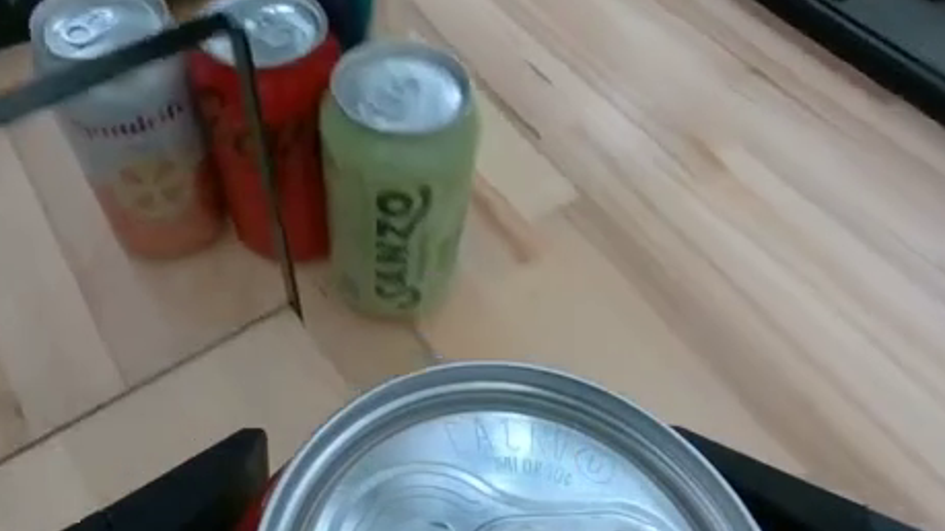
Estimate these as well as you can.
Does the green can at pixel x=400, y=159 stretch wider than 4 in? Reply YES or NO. NO
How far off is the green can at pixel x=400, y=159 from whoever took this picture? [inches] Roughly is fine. about 10 in
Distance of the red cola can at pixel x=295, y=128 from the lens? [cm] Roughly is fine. about 28 cm
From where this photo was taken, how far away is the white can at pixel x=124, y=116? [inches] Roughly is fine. about 11 in
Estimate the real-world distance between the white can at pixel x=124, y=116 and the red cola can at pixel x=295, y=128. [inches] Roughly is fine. about 3 in
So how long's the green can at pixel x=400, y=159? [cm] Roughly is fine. about 13 cm
